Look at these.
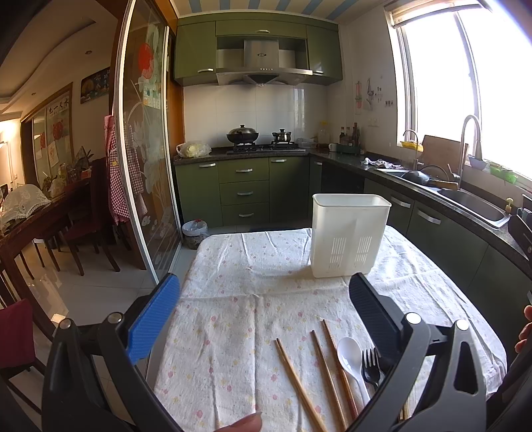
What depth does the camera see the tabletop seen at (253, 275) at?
About 41.3 centimeters from the camera.
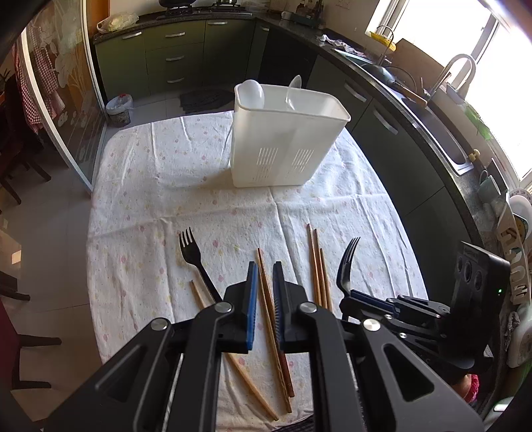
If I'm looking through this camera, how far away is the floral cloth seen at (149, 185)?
Around 30.6 centimeters.
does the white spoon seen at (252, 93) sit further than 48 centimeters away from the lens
No
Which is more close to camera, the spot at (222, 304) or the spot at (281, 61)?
the spot at (222, 304)
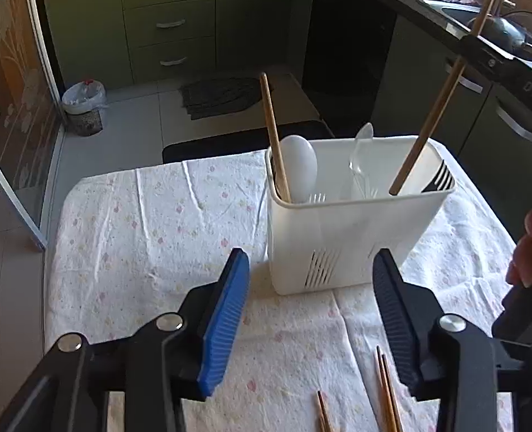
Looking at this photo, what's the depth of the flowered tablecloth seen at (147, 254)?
38.1 centimeters, roughly.
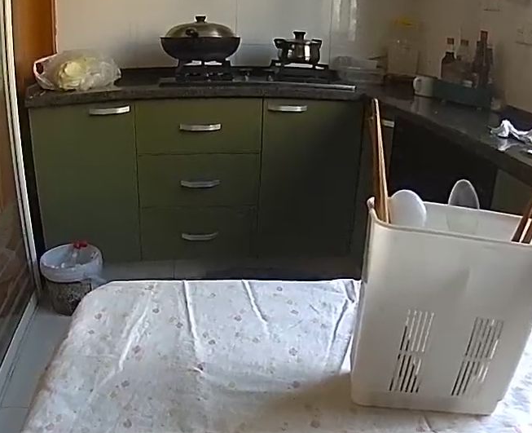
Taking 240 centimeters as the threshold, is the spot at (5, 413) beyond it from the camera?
No
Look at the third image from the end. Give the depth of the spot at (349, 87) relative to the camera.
I'd say 65.6 centimeters.
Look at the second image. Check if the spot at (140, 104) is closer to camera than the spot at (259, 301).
No
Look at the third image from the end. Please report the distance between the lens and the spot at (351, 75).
Depth: 62.5 centimeters.
